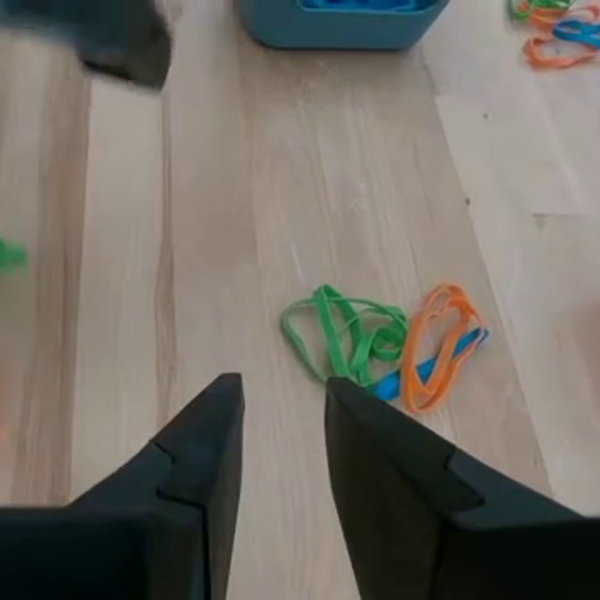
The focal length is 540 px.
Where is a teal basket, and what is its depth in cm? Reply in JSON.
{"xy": [322, 32], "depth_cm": 35.7}
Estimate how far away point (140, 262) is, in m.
0.28
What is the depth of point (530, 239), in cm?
33.8
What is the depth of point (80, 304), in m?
0.27
